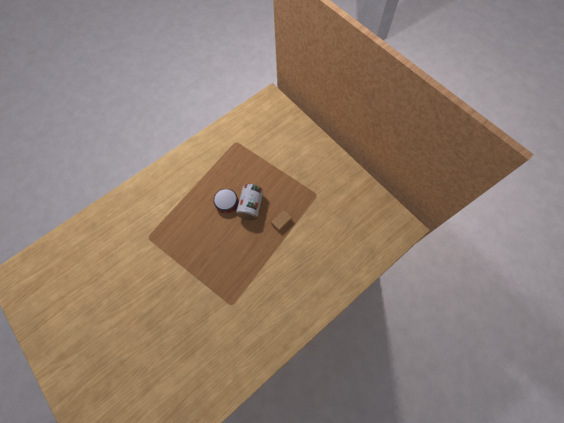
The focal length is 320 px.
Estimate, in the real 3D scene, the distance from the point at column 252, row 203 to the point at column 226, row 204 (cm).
10.1 cm
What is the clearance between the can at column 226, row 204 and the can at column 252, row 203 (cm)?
1.0 cm
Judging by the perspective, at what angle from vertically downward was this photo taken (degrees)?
21°
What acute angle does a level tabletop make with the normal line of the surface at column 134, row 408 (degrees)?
90°
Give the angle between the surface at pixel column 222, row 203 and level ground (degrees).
0°
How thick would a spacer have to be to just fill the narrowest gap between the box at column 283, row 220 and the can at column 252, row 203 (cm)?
5.0 cm
